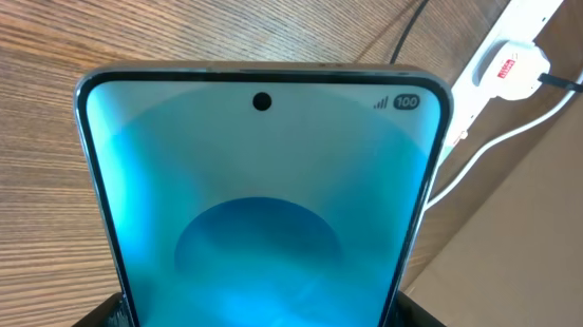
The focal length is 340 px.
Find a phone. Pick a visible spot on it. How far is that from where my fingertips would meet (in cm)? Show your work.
Where the fingertips would meet: pixel (254, 311), depth ≈ 9.5 cm
Phone: pixel (262, 162), depth ≈ 6.8 cm
Forward = object depth − fingertip depth = 6.8 − 9.5 = -2.7 cm
Right of the fingertips ≈ 0.2 cm
Down from the fingertips ≈ -3.9 cm
Total distance = √(forward² + right² + down²) = √((-2.7)² + 0.2² + (-3.9)²) = 4.7 cm
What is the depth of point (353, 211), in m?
0.07
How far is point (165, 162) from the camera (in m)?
0.07
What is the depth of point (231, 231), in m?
0.08
